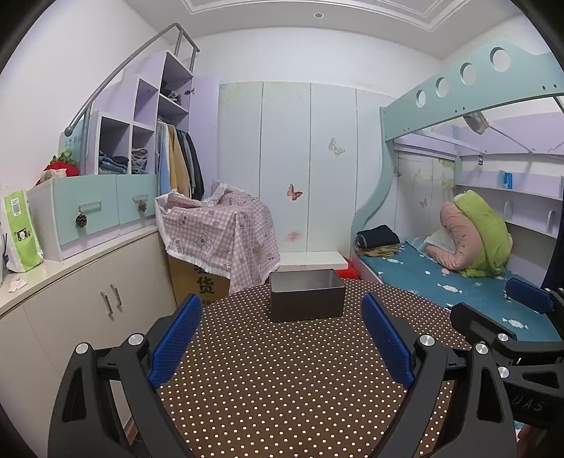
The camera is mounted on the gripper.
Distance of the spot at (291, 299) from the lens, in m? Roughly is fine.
0.39 metres

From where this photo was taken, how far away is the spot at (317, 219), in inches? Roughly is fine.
72 inches

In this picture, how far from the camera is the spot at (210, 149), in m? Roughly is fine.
1.59 metres

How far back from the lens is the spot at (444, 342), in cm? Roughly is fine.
28 centimetres

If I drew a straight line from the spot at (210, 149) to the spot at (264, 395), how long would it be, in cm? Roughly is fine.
173 centimetres

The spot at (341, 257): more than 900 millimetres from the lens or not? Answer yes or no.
yes

